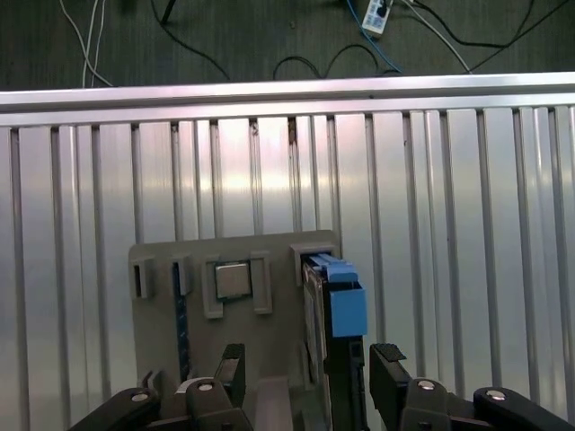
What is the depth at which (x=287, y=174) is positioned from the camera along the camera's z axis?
0.365m

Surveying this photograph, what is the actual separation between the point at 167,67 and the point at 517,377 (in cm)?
126.1

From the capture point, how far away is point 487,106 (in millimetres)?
374

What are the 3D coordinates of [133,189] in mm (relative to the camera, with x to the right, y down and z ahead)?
(-155, -31, 361)

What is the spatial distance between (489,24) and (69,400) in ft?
5.164

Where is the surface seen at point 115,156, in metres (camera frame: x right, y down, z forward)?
(-0.172, -0.064, 0.359)

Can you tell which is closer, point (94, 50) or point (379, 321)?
point (379, 321)

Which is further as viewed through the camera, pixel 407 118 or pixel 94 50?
pixel 94 50

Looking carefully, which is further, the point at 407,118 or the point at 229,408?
the point at 407,118

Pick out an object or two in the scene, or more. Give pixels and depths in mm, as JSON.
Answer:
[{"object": "disk", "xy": [334, 301], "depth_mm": 202}, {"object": "grey holder", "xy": [162, 332], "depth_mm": 347}]

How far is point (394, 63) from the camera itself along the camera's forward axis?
123.9cm

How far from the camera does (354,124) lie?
0.369 meters

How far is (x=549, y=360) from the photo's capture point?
0.370m

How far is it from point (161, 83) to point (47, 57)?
0.399 meters

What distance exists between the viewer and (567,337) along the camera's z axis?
374 millimetres

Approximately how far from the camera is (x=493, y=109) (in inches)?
14.78

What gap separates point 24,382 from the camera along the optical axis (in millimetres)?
352

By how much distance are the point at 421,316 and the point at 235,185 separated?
0.234 metres
